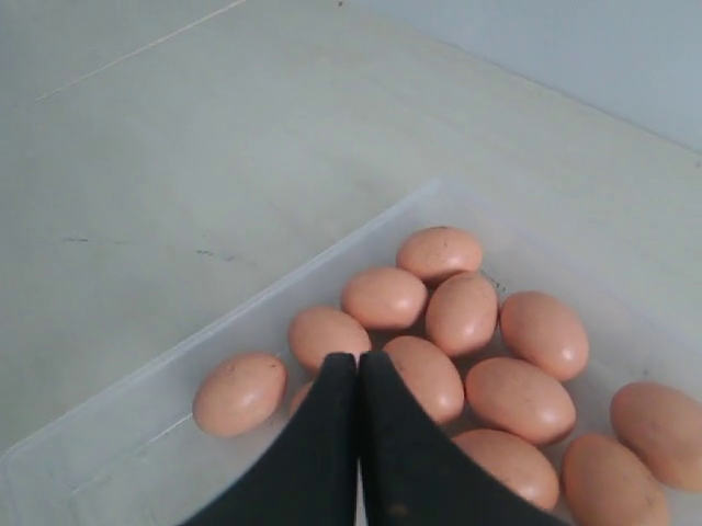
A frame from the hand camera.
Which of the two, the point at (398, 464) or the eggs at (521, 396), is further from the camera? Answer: eggs at (521, 396)
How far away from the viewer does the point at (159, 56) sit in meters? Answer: 0.683
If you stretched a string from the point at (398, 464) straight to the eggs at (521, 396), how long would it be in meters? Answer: 0.233
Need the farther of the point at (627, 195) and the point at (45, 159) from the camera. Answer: point at (45, 159)
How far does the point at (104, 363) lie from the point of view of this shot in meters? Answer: 0.390
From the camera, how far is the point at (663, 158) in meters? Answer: 0.463
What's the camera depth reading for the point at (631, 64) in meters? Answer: 0.456
